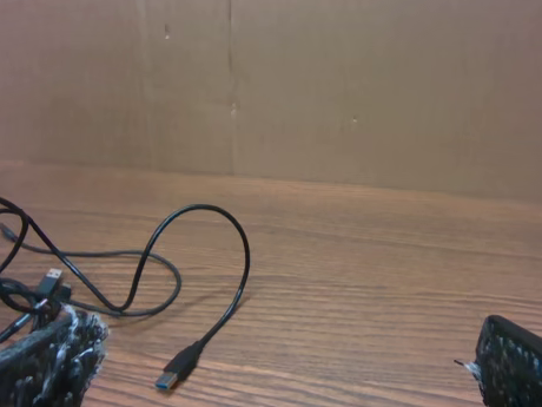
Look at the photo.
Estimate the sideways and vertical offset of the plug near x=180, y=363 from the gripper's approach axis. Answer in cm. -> 9.0 centimeters left, 17.7 centimeters down
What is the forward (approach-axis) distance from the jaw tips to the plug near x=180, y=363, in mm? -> Approximately 145 millimeters
